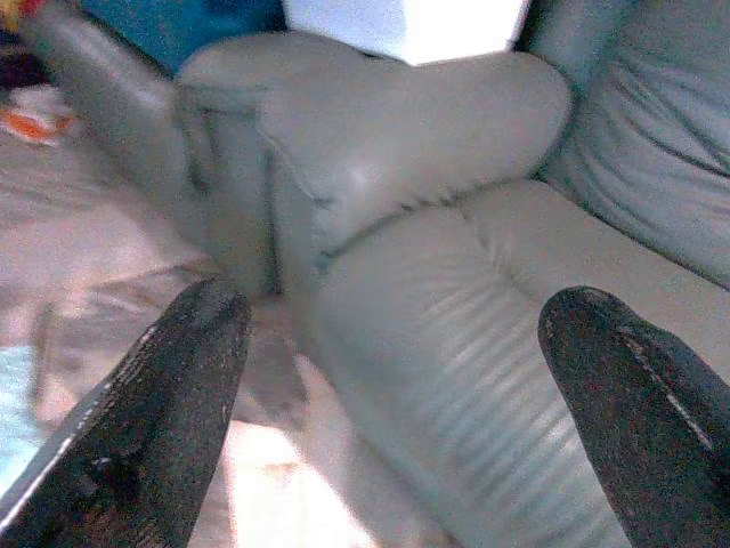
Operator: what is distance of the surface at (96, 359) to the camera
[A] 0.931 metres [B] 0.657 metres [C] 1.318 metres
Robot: A
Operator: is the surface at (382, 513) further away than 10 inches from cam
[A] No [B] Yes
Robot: B
